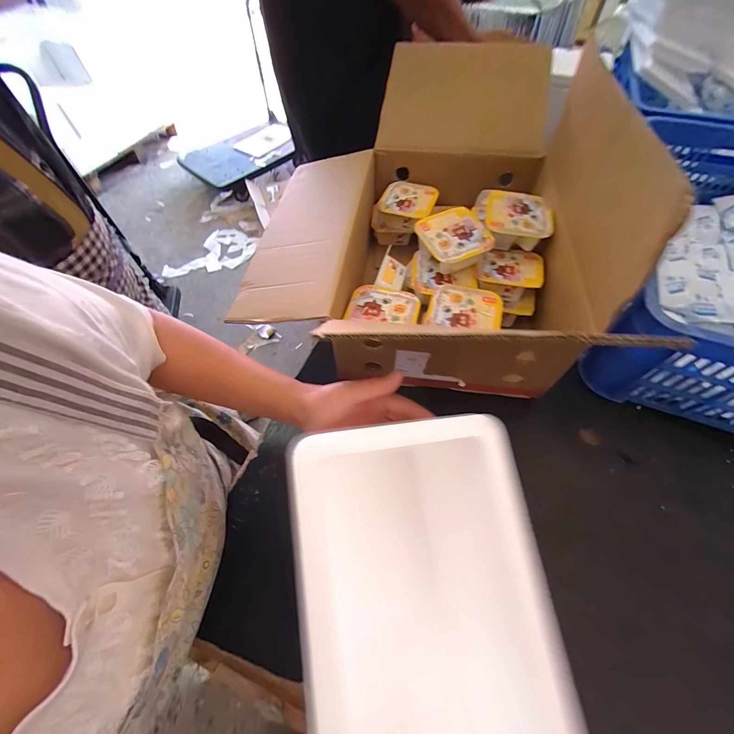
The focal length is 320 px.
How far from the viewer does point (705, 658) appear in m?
0.37

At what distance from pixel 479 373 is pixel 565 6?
130.2cm

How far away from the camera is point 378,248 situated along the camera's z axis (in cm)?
73.3

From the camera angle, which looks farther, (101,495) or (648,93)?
(648,93)

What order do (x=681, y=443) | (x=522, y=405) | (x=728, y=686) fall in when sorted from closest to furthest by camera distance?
(x=728, y=686), (x=681, y=443), (x=522, y=405)

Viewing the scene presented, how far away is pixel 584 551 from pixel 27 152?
93.2 centimetres

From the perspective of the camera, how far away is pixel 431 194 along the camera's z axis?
26.07 inches

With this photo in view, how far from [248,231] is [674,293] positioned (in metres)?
2.06

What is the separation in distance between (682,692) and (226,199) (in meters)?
2.61

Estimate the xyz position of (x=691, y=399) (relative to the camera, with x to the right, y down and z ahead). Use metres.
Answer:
(0.474, 0.047, 0.474)

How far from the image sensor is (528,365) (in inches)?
18.21

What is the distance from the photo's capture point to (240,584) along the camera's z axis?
439 millimetres

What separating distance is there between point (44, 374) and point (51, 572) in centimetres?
10.6

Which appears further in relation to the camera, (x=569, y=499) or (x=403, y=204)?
(x=403, y=204)

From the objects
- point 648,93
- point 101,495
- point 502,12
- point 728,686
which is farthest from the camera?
point 502,12

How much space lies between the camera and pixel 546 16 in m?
0.97

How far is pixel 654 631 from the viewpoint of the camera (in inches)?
14.72

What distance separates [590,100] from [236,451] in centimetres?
75.2

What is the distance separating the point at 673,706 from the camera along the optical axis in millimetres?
344

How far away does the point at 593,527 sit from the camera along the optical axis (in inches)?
16.75

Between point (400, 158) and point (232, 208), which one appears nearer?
point (400, 158)

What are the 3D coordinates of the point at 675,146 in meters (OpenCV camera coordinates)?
(0.647, -0.463, 0.680)

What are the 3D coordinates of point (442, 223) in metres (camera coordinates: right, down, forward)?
(0.126, -0.241, 0.544)
